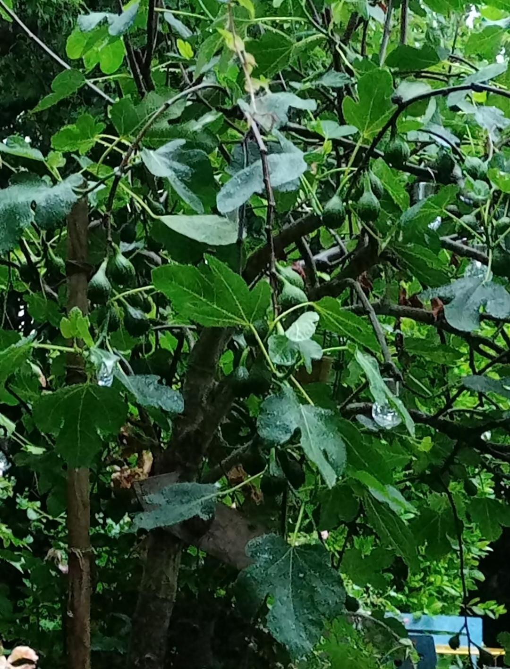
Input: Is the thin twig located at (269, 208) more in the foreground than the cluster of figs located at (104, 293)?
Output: yes
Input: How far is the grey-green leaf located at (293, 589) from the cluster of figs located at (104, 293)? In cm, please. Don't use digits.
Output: forty centimetres
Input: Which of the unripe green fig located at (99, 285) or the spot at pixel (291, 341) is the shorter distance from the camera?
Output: the spot at pixel (291, 341)
